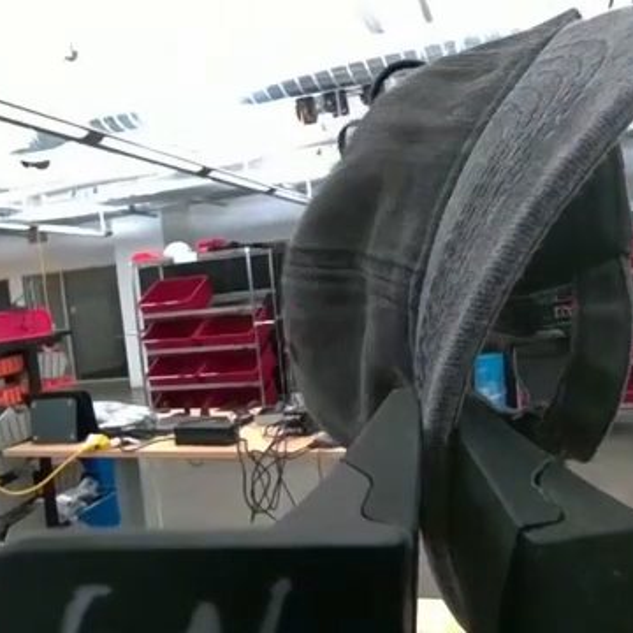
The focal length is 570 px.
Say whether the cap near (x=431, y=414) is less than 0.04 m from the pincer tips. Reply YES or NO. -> YES
